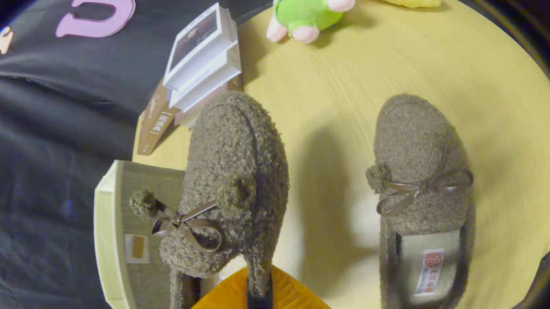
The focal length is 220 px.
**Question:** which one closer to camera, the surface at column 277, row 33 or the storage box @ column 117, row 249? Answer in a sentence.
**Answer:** Comparing how far the surface at column 277, row 33 and the storage box @ column 117, row 249 are from the camera, the nearer is the storage box @ column 117, row 249.

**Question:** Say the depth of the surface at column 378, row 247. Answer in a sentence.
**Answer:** The camera sees the surface at column 378, row 247 at a depth of 19.0cm.

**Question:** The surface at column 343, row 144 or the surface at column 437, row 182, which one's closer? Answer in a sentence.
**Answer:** For the surface at column 437, row 182 versus the surface at column 343, row 144, closer to the camera is the surface at column 437, row 182.

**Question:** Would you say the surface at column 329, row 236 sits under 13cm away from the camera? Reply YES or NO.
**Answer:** NO

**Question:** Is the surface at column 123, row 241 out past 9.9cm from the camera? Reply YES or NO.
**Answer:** YES

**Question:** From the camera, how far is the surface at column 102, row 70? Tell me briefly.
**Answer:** The depth of the surface at column 102, row 70 is 63.4cm.

